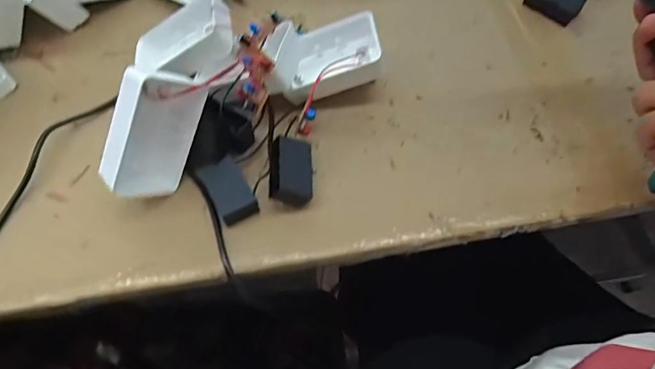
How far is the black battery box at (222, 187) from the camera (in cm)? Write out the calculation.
Opposite edges: (209, 164), (239, 221)
Real span: about 5.0 cm
Span in the image = sqrt((239 - 209)^2 + (221 - 164)^2) = 64 px
Focal length: about 460 px
Depth = focal length * real span / span in the image = 460 * 5.0 / 64 = 35.9 cm
